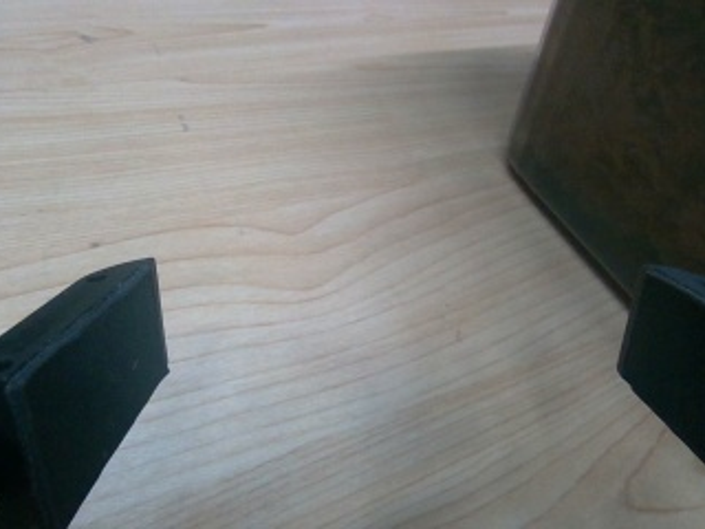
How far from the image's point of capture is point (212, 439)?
12.5cm

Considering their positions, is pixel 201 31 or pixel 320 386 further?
pixel 201 31

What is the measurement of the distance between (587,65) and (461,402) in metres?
0.12

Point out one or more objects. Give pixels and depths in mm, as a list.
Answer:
- box wall (675, 133): 146 mm

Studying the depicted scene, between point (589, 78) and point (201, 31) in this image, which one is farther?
point (201, 31)

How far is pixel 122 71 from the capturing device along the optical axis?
8.87 inches

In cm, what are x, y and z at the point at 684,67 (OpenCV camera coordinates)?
(9.7, -5.8, 14.0)

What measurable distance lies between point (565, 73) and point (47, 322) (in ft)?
0.59

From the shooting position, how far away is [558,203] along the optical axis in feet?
0.63

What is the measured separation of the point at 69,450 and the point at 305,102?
19.4cm

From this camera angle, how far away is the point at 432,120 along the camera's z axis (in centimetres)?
23.4

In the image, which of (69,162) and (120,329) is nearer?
(120,329)

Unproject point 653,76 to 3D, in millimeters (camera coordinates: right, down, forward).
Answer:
(93, -59, 148)

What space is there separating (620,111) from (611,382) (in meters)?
0.09

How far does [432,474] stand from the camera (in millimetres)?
127

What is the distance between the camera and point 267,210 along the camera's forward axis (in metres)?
0.18

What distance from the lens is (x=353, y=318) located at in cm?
15.4

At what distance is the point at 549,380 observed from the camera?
0.490 feet
